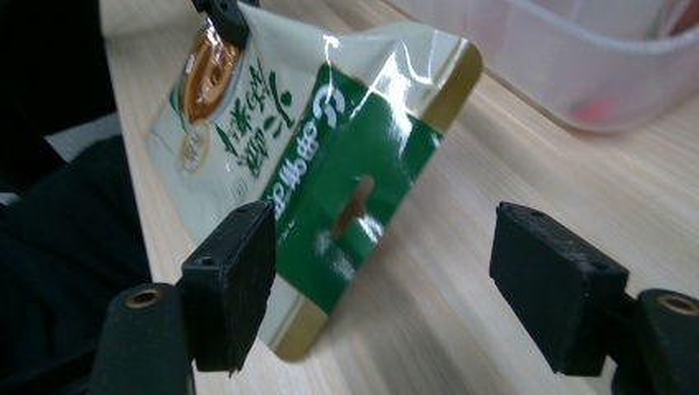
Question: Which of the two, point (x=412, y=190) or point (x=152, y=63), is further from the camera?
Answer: Point (x=152, y=63) is farther.

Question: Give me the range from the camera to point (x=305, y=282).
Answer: Estimated at 12.5 cm.

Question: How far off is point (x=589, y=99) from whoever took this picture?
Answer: The depth is 13.2 cm.

